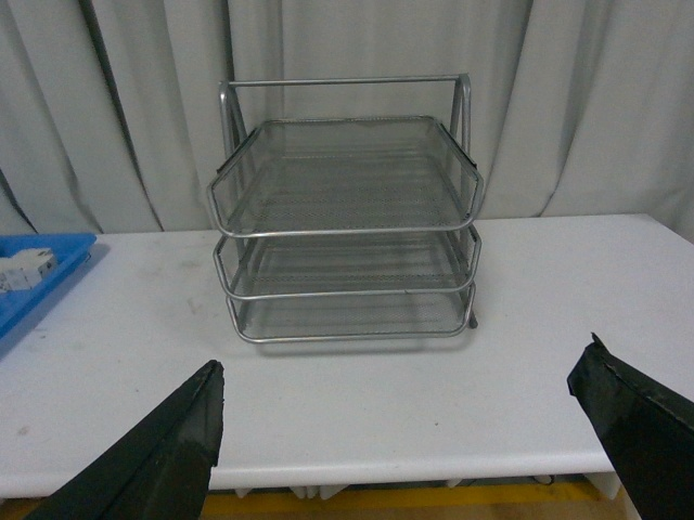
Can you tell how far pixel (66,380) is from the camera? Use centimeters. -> 46.3 centimeters
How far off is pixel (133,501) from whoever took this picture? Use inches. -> 2.5 inches
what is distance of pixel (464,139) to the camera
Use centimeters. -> 61.6 centimeters
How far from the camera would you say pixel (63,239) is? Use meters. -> 0.697 meters
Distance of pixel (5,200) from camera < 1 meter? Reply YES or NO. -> YES
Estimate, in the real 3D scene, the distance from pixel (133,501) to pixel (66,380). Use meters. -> 0.490 meters
